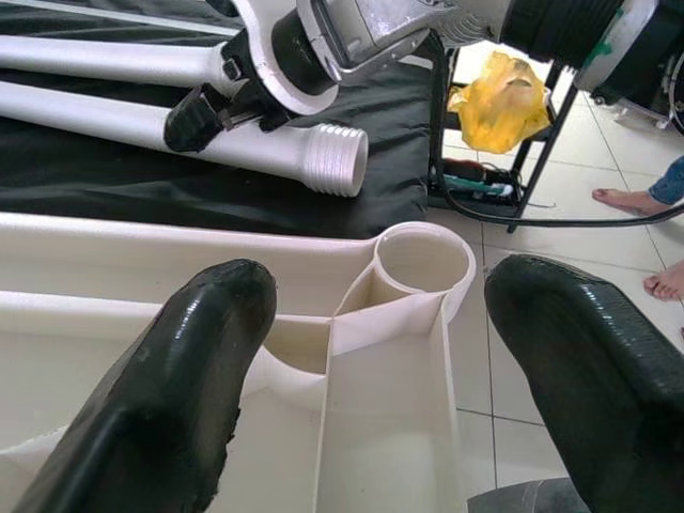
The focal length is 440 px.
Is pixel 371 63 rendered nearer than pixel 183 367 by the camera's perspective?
No

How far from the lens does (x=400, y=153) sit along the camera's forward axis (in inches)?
14.66

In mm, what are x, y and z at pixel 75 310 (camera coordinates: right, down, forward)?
(-127, 25, 201)

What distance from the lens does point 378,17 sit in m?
0.202

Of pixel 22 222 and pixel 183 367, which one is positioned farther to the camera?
pixel 22 222

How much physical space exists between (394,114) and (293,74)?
0.685 feet

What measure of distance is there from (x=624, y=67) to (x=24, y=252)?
12.08 inches

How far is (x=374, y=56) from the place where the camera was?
21.5 cm

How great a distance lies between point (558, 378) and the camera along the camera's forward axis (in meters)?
0.076

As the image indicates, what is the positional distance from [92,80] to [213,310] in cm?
41.7

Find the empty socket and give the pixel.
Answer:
[424, 261]

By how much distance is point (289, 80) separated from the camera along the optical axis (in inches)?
9.30

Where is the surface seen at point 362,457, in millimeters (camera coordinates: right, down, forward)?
(7, 84, 180)

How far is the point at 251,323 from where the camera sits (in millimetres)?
88

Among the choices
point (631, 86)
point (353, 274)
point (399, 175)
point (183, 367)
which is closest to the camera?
point (183, 367)

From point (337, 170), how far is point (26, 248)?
0.602 ft

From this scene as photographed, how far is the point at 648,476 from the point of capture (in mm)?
59

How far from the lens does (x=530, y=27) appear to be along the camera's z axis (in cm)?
19.0
